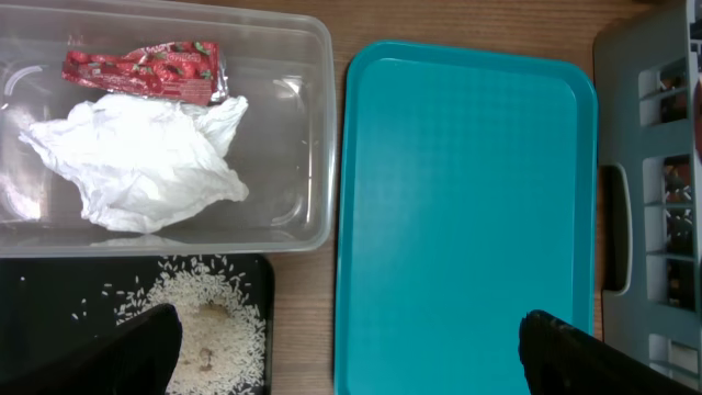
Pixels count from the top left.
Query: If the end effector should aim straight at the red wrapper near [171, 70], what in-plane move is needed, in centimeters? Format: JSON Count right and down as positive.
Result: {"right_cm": -16, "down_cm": -3}
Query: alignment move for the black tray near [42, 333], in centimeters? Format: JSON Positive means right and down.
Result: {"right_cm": -29, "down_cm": 19}
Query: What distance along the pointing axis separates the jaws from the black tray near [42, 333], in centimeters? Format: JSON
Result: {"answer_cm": 17}
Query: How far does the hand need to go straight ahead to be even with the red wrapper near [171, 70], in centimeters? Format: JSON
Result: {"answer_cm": 27}
